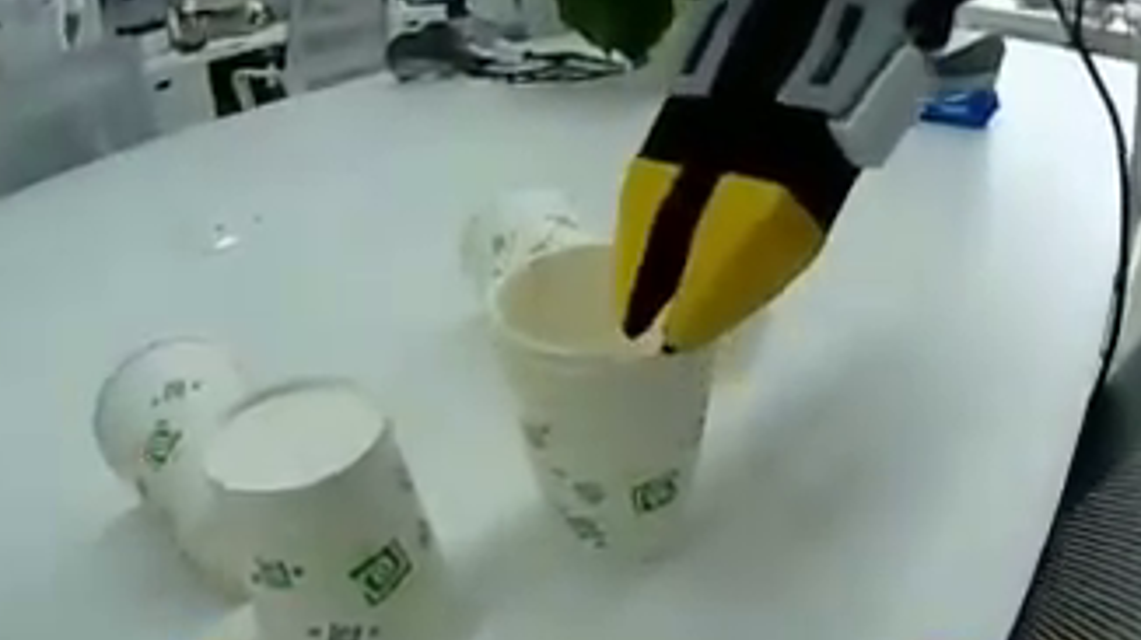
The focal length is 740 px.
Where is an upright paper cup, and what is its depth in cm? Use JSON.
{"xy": [614, 421], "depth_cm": 20.9}
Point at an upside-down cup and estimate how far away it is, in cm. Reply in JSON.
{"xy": [341, 540], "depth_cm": 17.6}
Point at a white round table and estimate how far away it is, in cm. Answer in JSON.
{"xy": [141, 253], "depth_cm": 55.8}
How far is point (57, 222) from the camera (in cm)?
68.3
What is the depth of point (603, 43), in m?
0.90
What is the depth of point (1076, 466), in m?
0.27
